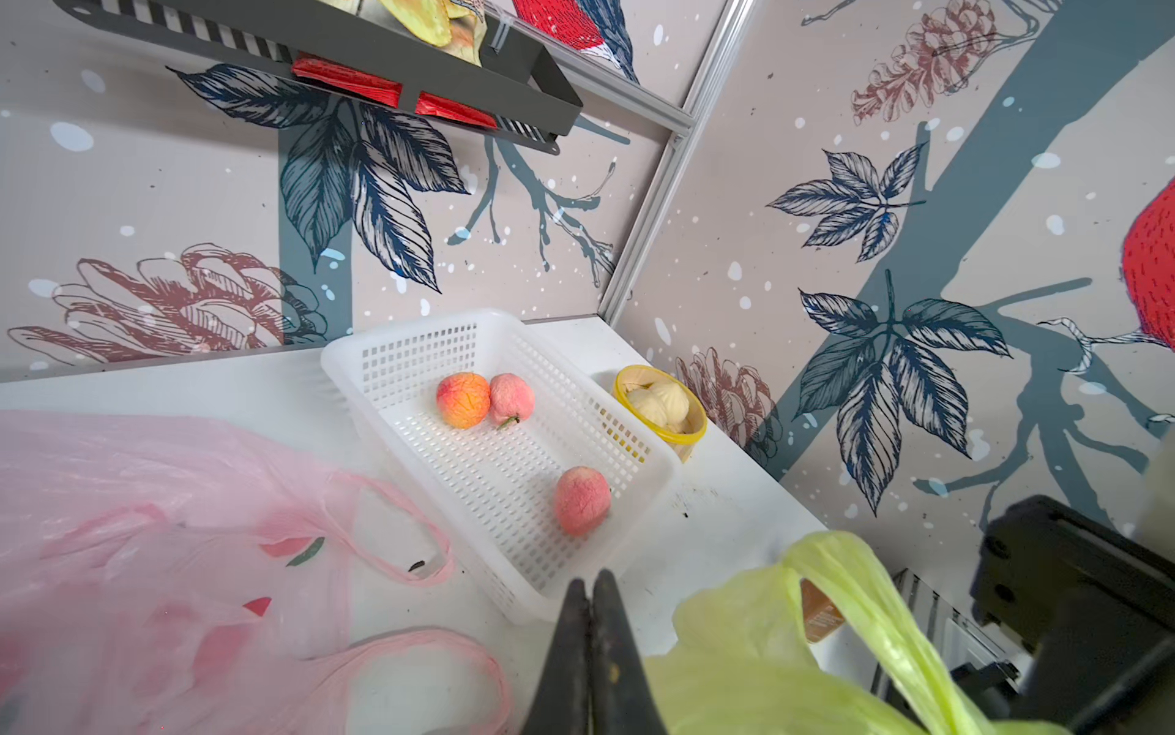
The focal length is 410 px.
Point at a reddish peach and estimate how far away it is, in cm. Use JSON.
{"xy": [581, 491], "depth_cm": 45.3}
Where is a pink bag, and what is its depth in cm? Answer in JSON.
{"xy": [177, 544], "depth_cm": 32.6}
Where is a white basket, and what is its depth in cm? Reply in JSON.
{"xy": [483, 473], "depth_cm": 49.6}
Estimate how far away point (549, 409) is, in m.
0.574
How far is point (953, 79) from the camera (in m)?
0.564
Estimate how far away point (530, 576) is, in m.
0.420
